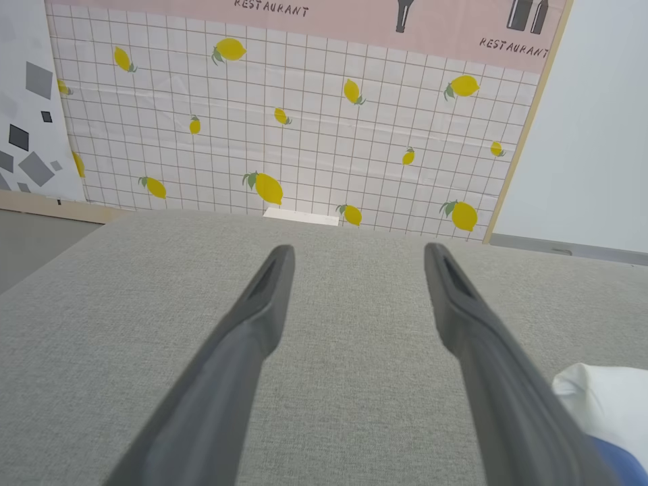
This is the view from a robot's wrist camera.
Looking at point column 127, row 113 and point column 422, row 342, the one further back is point column 127, row 113.
In this image, the depth of point column 314, row 212 is roughly 100.4 cm.
Of point column 128, row 81 and point column 510, row 207, the one sitting further away is point column 510, row 207.
The distance between the lens and point column 301, row 444 is 21.0 cm.
